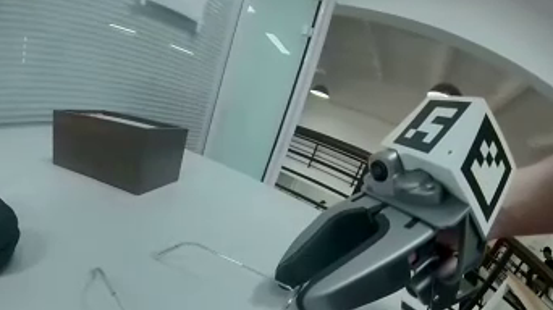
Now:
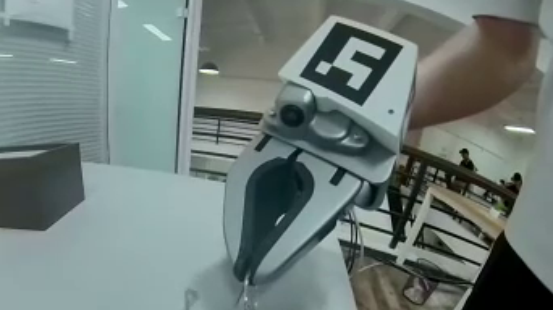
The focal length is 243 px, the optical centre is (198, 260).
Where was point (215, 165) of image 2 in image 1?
[300, 187]
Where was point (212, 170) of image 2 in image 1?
[296, 190]
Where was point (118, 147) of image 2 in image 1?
[215, 143]
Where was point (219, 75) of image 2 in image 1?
[328, 100]
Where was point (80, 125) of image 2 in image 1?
[186, 113]
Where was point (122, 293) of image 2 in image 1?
[191, 269]
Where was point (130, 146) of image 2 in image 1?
[226, 145]
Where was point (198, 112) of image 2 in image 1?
[299, 131]
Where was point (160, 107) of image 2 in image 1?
[264, 117]
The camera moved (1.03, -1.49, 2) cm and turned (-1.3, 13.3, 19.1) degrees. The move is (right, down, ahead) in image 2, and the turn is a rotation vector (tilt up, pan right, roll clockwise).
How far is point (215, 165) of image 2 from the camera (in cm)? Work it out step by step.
In image 1: (300, 187)
Lens distortion: too large to triangulate
Depth by eye ≈ 276.0 cm
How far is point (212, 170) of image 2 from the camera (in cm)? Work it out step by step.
In image 1: (296, 190)
Lens distortion: small
With the camera's turn undone = (296, 190) rotated by (1.3, -13.3, -19.1) degrees = (209, 170)
Shift in x = 209 - 212 = -3 px, too small to triangulate
Depth by eye ≈ 279.1 cm
